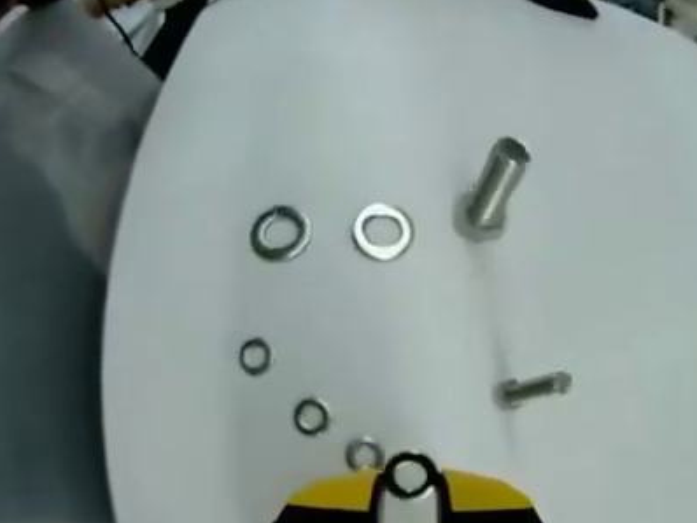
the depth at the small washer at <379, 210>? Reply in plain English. The small washer at <379, 210> has a depth from the camera of 21.6 centimeters.
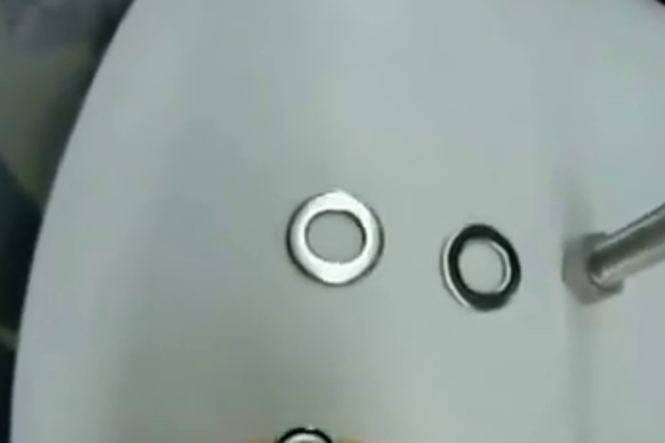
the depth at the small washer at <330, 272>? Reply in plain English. The small washer at <330, 272> has a depth from the camera of 14.8 centimeters.
